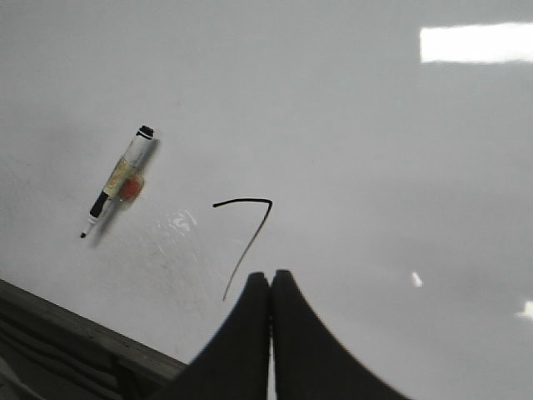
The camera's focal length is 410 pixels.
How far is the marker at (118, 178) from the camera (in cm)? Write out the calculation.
Physical size: about 13.9 cm
Edges: (81, 237), (150, 128)
Apparent size = sqrt((150 - 81)^2 + (237 - 128)^2) = 129 px
Depth = focal length * physical size / apparent size = 410 * 13.9 / 129 = 44.2 cm
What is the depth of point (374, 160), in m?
0.34
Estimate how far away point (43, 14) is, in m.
0.56
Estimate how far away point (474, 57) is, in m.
0.31
